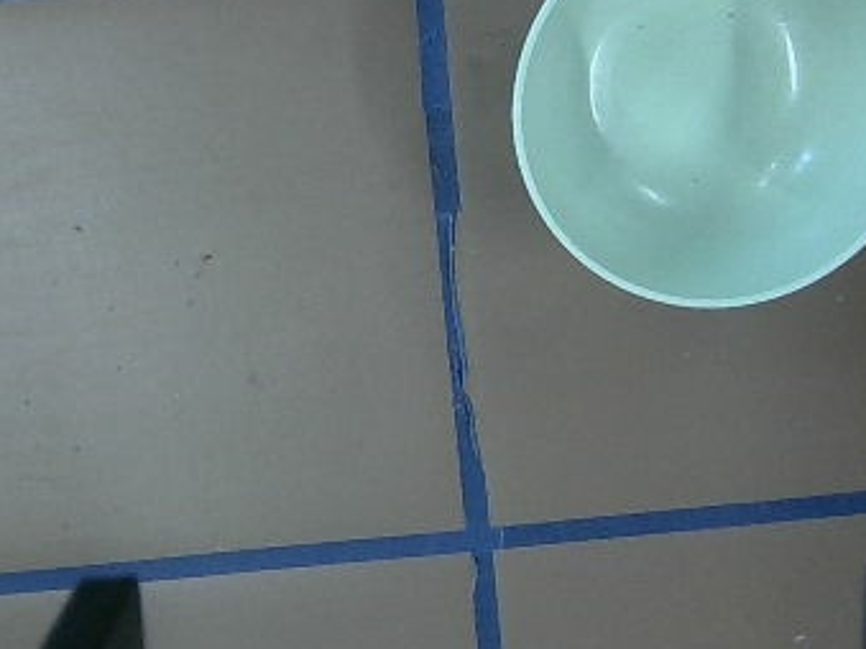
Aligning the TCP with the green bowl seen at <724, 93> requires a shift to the right.
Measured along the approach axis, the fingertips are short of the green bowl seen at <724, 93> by 11.3 inches.
